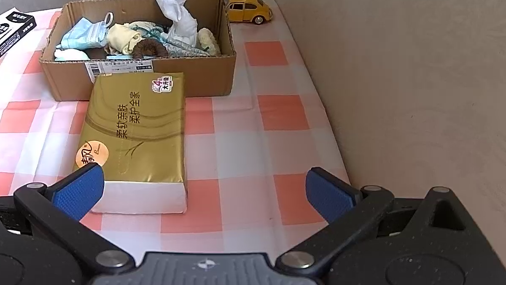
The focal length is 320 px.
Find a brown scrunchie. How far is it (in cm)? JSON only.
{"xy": [145, 48], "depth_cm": 36.7}
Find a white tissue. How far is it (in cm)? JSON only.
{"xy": [170, 0], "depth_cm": 39.7}
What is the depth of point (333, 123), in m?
0.357
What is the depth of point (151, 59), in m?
0.331
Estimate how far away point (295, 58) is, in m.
0.436
